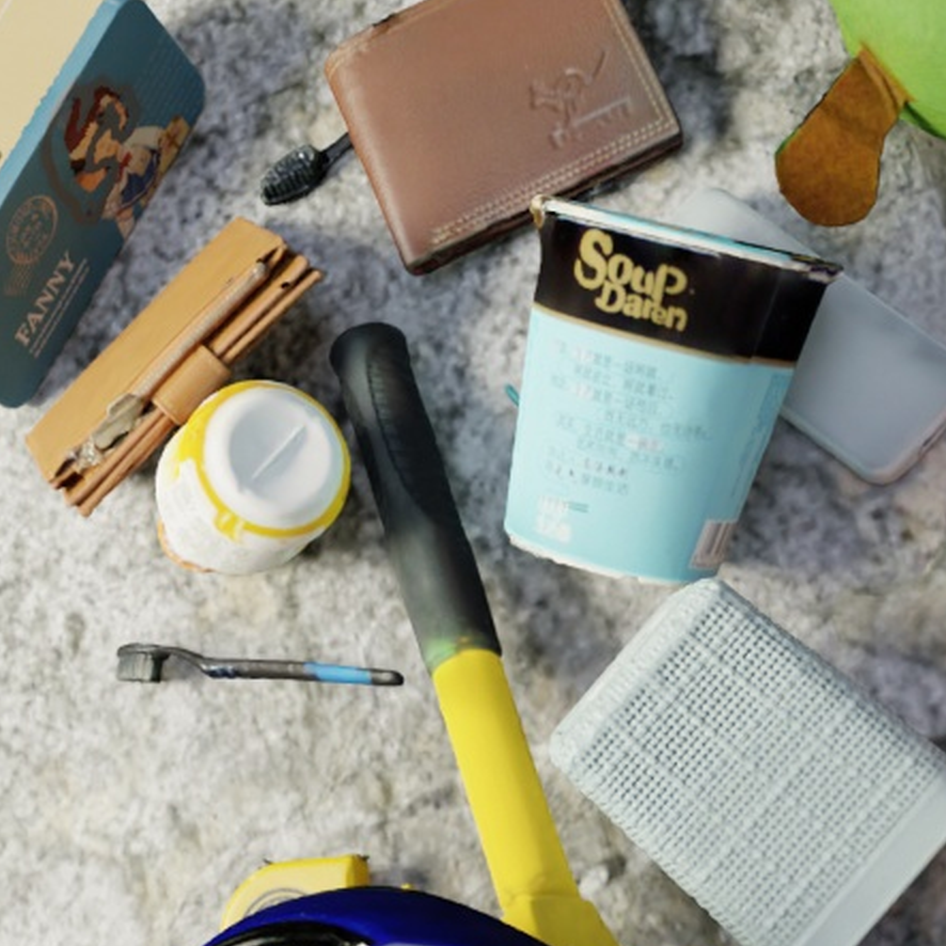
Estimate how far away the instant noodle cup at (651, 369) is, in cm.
69.1
